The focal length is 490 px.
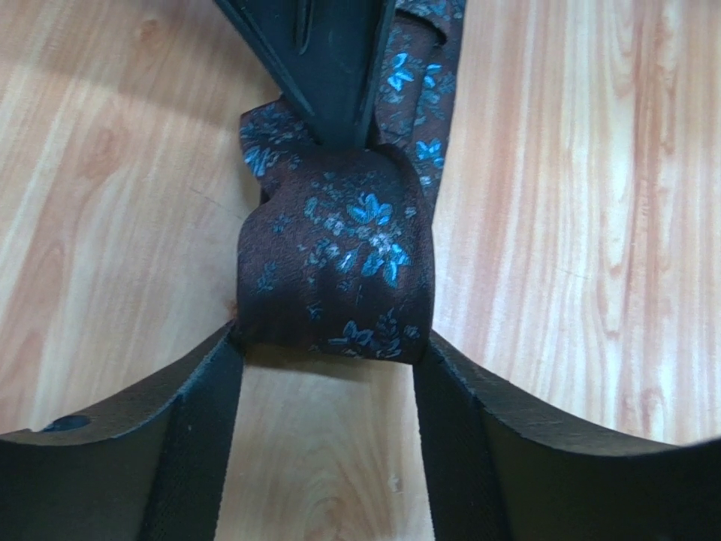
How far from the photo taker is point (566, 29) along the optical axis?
0.209 metres

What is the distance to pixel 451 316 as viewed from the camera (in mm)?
169

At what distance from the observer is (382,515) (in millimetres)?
150

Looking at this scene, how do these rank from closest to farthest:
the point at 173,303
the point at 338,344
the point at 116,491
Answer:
the point at 116,491, the point at 338,344, the point at 173,303

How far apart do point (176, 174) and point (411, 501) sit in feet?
0.425

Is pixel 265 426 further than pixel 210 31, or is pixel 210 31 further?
pixel 210 31

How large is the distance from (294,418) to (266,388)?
0.042ft

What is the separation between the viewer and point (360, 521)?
148 millimetres

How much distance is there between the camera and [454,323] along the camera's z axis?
0.553 feet

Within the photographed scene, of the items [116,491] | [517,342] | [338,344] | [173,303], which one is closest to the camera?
[116,491]

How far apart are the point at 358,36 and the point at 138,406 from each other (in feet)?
0.355

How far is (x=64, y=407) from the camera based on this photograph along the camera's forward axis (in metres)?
0.136

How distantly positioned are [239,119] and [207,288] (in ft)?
0.200

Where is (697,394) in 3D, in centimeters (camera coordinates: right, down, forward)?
(12.2, 4.5, 18.3)

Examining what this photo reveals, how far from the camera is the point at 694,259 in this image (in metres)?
0.196

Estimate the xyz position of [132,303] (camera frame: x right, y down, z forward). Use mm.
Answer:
(-71, 10, 147)

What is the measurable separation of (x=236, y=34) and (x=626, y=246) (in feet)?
0.544

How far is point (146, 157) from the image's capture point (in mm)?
158

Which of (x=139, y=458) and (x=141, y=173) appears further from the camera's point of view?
(x=141, y=173)

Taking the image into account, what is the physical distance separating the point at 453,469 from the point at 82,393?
0.108 meters

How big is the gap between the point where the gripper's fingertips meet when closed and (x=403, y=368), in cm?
3.0

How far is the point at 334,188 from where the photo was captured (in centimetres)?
12.8

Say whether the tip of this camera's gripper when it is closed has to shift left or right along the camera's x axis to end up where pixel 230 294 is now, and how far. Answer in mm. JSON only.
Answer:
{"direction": "left", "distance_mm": 32}

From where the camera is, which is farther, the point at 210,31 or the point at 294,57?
the point at 210,31

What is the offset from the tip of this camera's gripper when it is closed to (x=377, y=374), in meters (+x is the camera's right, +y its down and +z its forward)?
(0.016, 0.013, 0.010)

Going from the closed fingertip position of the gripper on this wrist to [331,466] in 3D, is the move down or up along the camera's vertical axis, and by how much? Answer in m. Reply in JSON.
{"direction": "down", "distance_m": 0.040}

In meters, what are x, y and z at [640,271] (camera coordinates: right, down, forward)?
(0.105, 0.000, 0.190)
